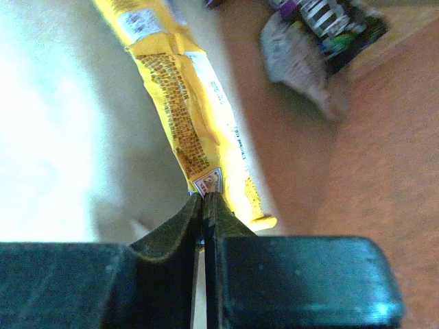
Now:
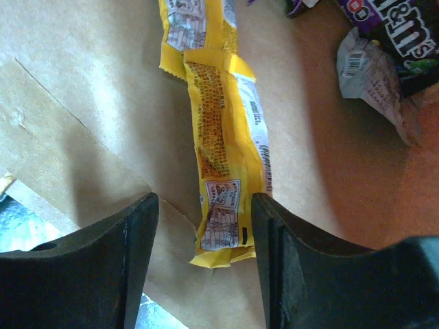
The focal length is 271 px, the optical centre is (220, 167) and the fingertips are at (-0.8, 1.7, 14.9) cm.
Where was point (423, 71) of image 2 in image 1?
[343, 47]
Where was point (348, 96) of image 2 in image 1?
[274, 80]
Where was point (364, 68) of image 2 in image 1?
[285, 51]
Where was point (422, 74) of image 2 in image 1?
[343, 50]
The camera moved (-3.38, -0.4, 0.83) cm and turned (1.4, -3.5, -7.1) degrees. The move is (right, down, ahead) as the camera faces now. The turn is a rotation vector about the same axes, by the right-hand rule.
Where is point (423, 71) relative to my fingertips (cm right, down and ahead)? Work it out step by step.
In image 1: (343, 47)
Lens distortion: small
With the camera's turn undone = (343, 47) rotated by (-1.4, 3.5, 7.1) degrees = (376, 69)
Disparity in x = 376 − 423 = -47 px
Pixels from centre = 376 − 220 = 156 px
Depth = (focal length × move right − pixels from centre × move ahead) ÷ disparity = (271 × (-3.38) − 156 × 0.83) ÷ (-47) = (-915.98 − 129.48) ÷ (-47) = -1045.46 ÷ (-47) = 22.2 cm
Right of the camera ≈ 17.0 cm
Down from the camera ≈ -7.9 cm
From the fingertips = (right, down, depth) − fingertips = (17.0, -7.9, 22.2) − (-0.8, 1.7, 14.9) = (17.8, -9.6, 7.3) cm
Would the fingertips close on that exact spot? no
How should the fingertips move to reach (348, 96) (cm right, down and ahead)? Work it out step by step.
In image 1: (274, 80)
Lens distortion: small
With the camera's turn undone = (274, 80) rotated by (-1.4, 3.5, 7.1) degrees = (301, 94)
Disparity in x = 301 − 348 = -47 px
Pixels from centre = 301 − 220 = 81 px
Depth = (focal length × move right − pixels from centre × move ahead) ÷ disparity = (271 × (-3.38) − 81 × 0.83) ÷ (-47) = (-915.98 − 67.23) ÷ (-47) = -983.21 ÷ (-47) = 20.9 cm
Right of the camera = (x − centre x) × depth ÷ focal length = (348 − 220) × 20.9 ÷ 271 = 9.9 cm
Down from the camera = (y − centre y) × depth ÷ focal length = (96 − 167) × 20.9 ÷ 271 = -5.5 cm
From the fingertips = (right, down, depth) − fingertips = (9.9, -5.5, 20.9) − (-0.8, 1.7, 14.9) = (10.7, -7.2, 6.0) cm
Would the fingertips close on that exact spot? no
